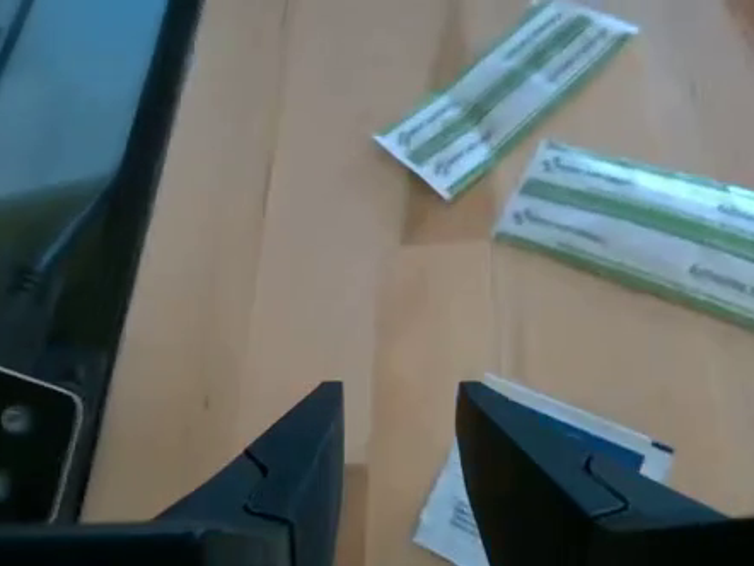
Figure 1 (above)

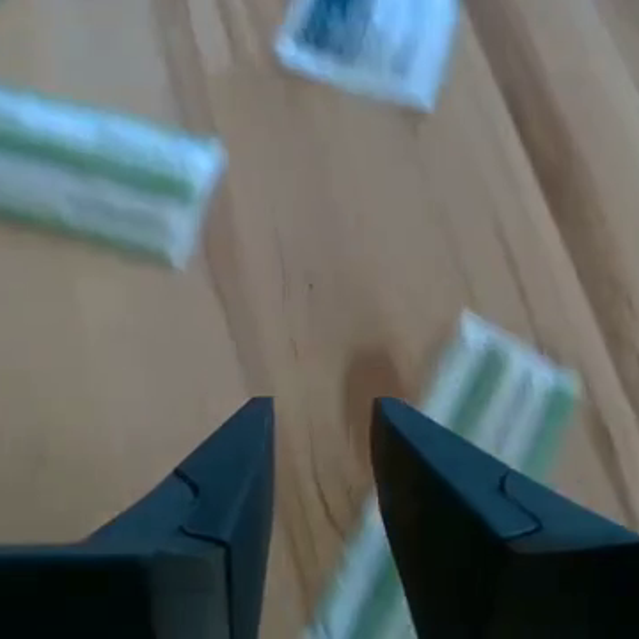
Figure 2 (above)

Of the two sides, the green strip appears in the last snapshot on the left.
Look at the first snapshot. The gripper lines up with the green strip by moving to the right.
